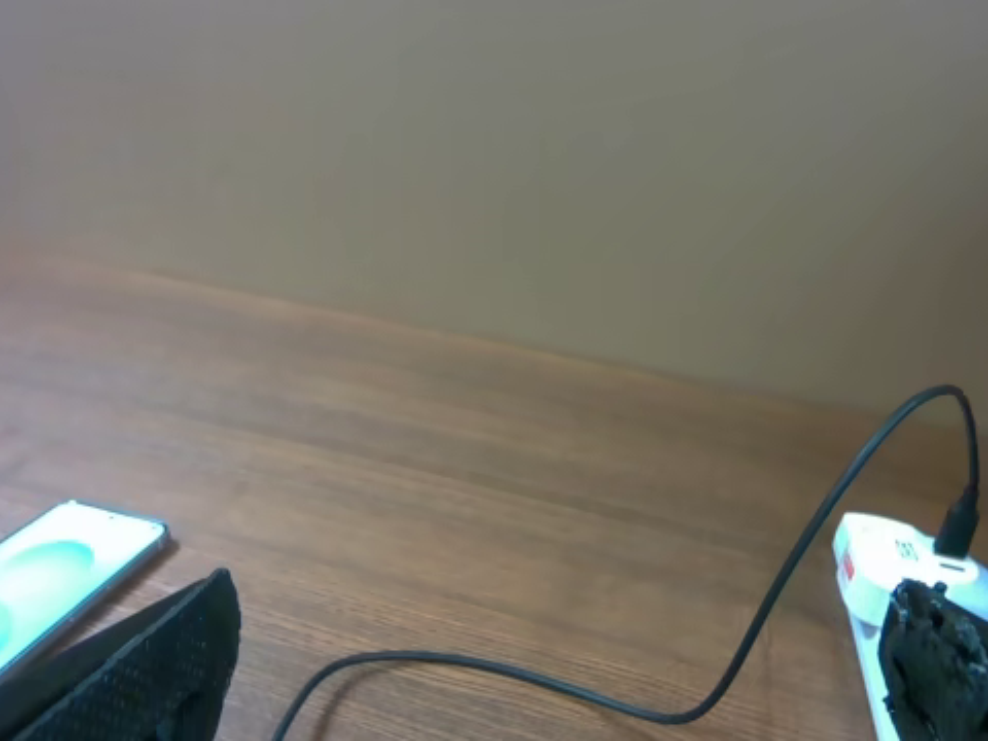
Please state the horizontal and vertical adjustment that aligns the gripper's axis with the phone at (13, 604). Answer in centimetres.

left by 24.8 centimetres and down by 14.9 centimetres

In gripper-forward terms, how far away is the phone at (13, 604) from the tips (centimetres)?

15.3 centimetres

